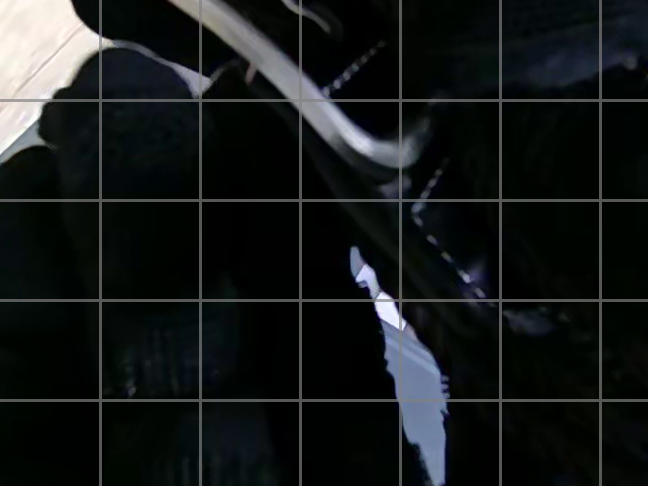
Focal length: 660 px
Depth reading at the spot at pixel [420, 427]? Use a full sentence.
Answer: Along the camera's viewing axis, the spot at pixel [420, 427] is 0.422 m out.
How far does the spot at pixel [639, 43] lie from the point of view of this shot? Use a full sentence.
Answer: Measured from the camera, the spot at pixel [639, 43] is 0.072 m away.
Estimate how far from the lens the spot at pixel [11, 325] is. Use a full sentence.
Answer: Relative to the camera, the spot at pixel [11, 325] sits at a depth of 0.090 m.
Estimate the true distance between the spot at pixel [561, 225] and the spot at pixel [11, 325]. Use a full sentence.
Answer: The 3D distance between the spot at pixel [561, 225] and the spot at pixel [11, 325] comes to 0.073 m.
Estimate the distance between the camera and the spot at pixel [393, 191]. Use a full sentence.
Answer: In camera coordinates, the spot at pixel [393, 191] has a depth of 0.091 m.
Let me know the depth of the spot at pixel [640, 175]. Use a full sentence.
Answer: The estimated depth of the spot at pixel [640, 175] from the camera is 0.073 m.
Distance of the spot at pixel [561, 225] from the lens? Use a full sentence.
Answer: The range from the camera to the spot at pixel [561, 225] is 0.080 m.
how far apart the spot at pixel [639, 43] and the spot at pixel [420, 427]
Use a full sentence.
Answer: The Euclidean distance from the spot at pixel [639, 43] to the spot at pixel [420, 427] measures 0.377 m.
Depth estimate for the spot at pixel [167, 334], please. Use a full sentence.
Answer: Relative to the camera, the spot at pixel [167, 334] sits at a depth of 0.079 m.
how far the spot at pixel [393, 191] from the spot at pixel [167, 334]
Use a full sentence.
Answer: From the spot at pixel [393, 191] to the spot at pixel [167, 334] it is 0.035 m.
